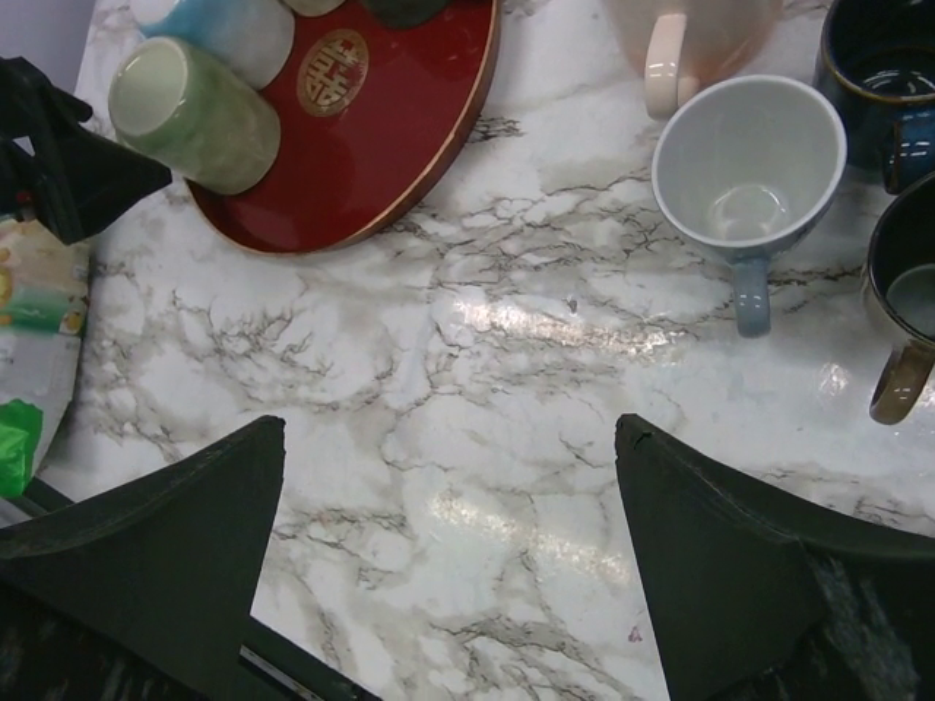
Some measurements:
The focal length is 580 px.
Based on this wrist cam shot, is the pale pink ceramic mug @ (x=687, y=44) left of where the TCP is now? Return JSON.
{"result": false}
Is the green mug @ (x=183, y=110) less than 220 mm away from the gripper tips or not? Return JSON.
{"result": false}
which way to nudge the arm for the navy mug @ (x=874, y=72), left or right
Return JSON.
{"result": "right"}
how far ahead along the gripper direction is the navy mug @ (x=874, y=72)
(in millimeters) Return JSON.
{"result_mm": 192}
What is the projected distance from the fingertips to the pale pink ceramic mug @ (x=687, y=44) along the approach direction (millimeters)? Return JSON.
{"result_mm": 203}
